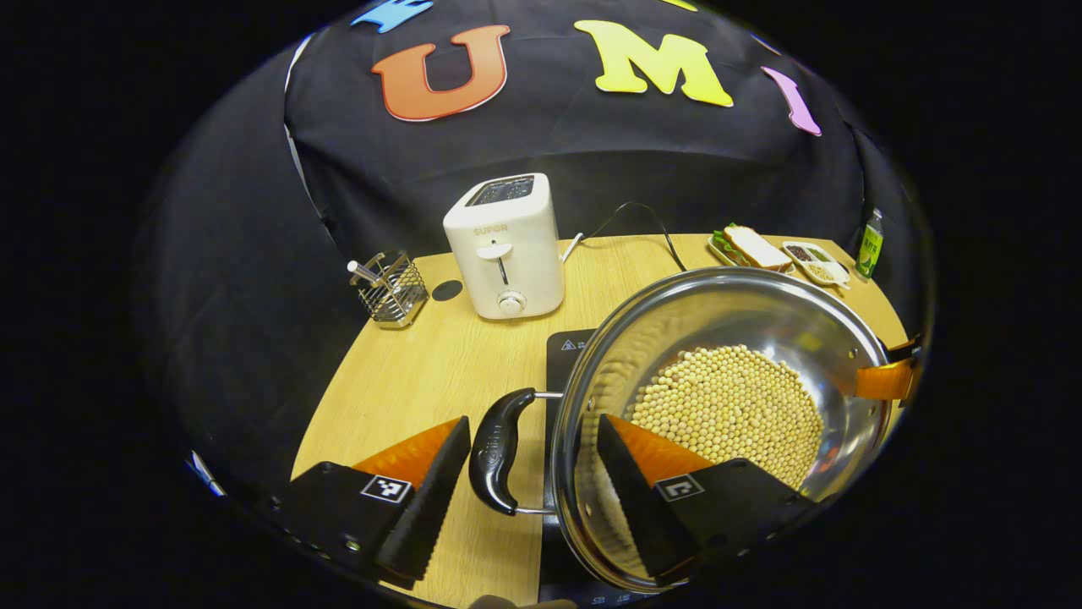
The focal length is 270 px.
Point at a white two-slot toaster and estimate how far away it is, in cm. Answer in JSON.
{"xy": [501, 218], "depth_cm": 24.3}
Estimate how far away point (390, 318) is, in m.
0.338
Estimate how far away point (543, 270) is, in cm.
28.9
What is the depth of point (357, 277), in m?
0.287
